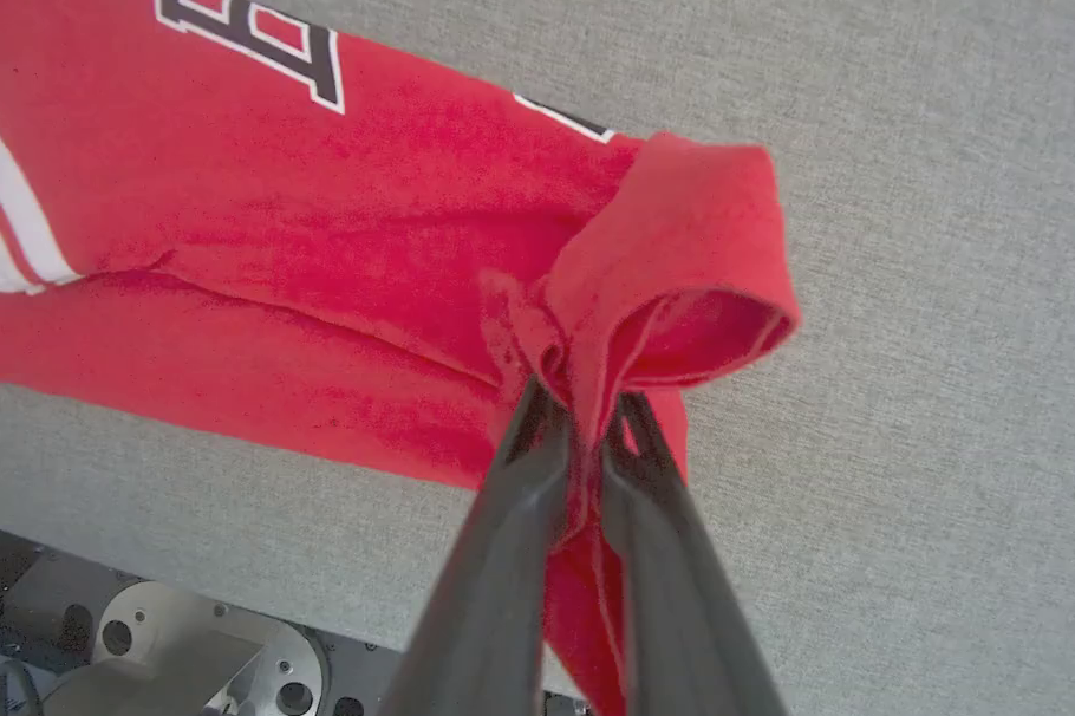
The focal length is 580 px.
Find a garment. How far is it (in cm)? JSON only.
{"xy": [181, 212], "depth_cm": 17.6}
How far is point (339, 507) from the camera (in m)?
0.204
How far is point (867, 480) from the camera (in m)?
0.195
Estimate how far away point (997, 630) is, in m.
0.200
